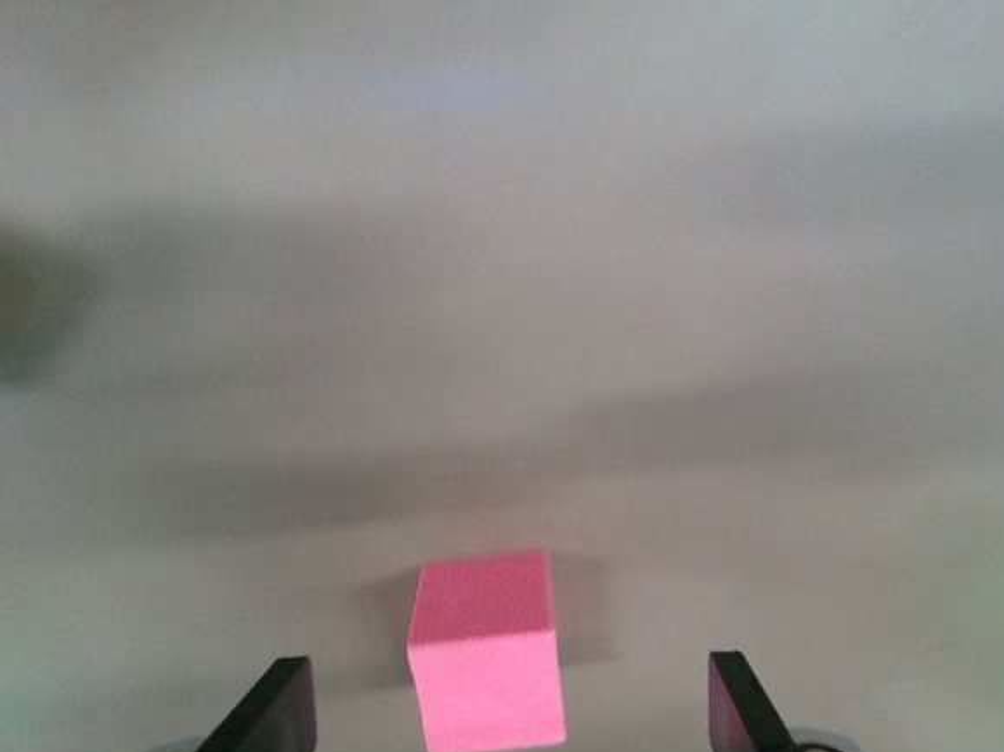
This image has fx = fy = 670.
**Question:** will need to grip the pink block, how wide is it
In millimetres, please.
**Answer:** Just about 54 mm.

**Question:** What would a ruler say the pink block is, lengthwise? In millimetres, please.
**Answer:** close to 78 mm

